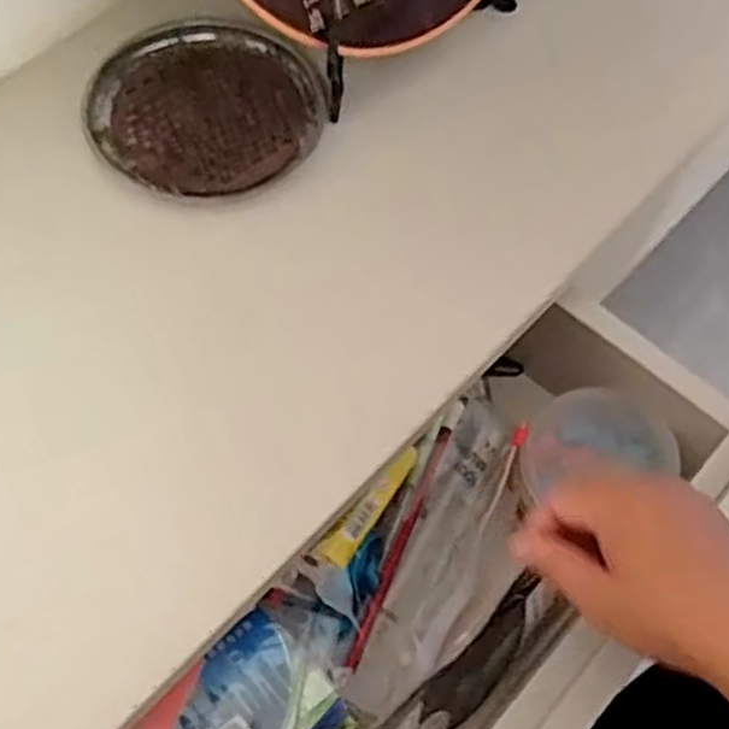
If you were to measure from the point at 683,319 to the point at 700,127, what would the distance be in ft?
1.09

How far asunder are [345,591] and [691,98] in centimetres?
59.3

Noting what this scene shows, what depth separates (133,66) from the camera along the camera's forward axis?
59.9 cm

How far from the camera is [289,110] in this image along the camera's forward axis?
589 mm

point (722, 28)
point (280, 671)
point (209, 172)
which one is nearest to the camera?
point (280, 671)

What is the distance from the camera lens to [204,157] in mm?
563

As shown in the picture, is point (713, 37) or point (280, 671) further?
point (713, 37)

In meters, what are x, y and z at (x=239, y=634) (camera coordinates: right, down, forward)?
(-0.073, 0.158, 0.466)

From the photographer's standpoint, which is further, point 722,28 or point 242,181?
point 722,28

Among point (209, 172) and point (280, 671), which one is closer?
point (280, 671)

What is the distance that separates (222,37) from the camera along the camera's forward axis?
24.49 inches

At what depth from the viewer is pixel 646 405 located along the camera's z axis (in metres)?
0.58

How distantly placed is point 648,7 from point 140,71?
466 mm

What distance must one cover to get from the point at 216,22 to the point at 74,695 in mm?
472

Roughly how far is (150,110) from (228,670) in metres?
0.37

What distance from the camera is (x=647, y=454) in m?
0.59

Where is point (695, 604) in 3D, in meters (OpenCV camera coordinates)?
(0.139, 0.101, 0.336)

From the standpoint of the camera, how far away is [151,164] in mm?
558

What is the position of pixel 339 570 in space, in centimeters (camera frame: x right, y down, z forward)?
(-1.6, 13.2, 51.4)

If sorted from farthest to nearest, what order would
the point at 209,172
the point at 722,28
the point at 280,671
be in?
1. the point at 722,28
2. the point at 209,172
3. the point at 280,671

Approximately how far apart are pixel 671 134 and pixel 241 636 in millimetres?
637

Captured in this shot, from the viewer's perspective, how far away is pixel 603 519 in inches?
14.30

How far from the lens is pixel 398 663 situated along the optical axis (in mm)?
522
